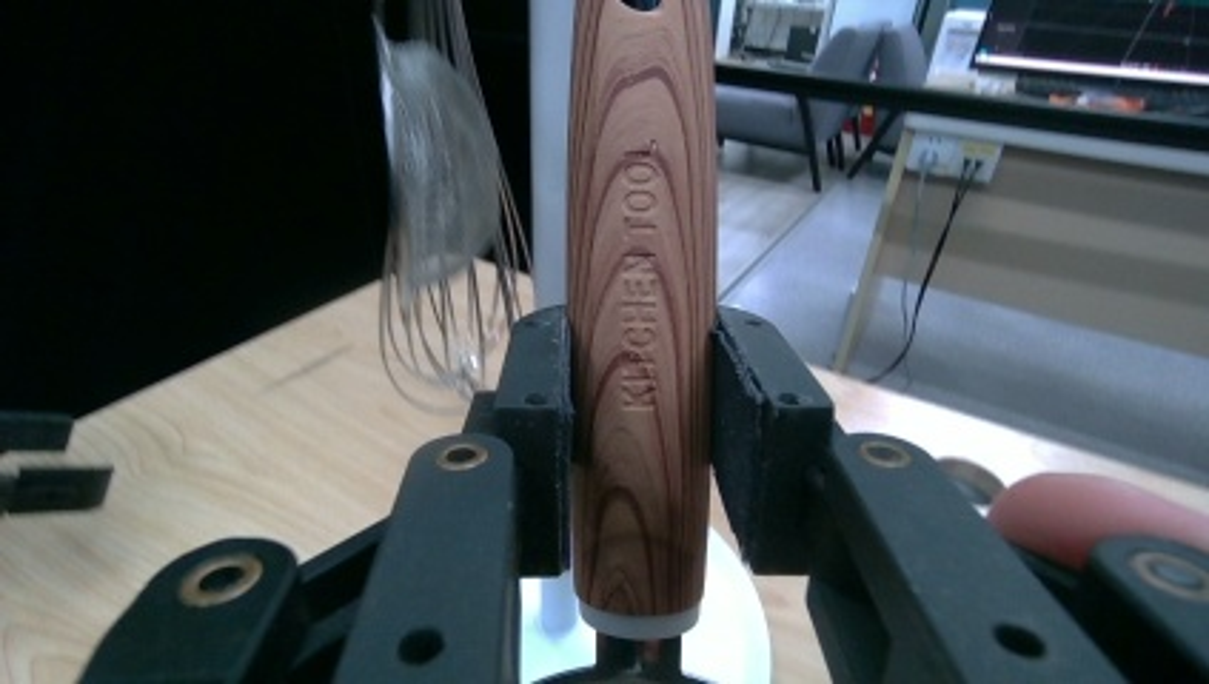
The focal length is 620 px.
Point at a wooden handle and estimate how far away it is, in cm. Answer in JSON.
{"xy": [642, 175], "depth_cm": 9.3}
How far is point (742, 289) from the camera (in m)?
2.15
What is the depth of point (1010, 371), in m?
1.78
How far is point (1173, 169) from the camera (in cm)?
115.8
